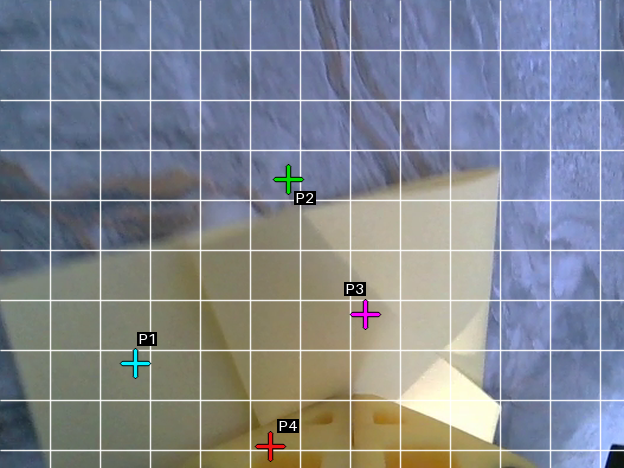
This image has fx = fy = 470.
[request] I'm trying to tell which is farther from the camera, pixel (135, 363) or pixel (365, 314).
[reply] Pixel (365, 314).
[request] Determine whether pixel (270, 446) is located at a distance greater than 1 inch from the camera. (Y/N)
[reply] Y.
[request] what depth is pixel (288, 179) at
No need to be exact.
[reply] About 3 inches.
